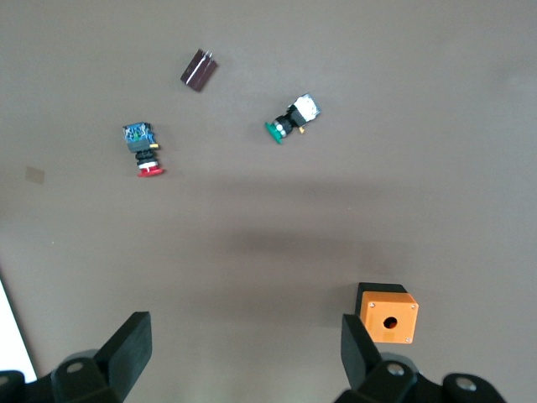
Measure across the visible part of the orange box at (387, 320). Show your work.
True size ≈ 7.7 cm
Edges: (387, 341), (389, 292)
Apparent size = √((389 − 387)² + (341 − 292)²) = 49 px
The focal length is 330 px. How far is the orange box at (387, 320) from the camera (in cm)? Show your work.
Depth = focal length × true size ÷ apparent size = 330 × 7.7 ÷ 49 = 51.9 cm
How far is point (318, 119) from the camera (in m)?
0.489
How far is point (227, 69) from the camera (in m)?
0.476
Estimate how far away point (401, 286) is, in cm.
54.7
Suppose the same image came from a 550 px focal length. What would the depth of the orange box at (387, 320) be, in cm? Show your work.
Depth = focal length × true size ÷ apparent size = 550 × 7.7 ÷ 49 = 86.4 cm
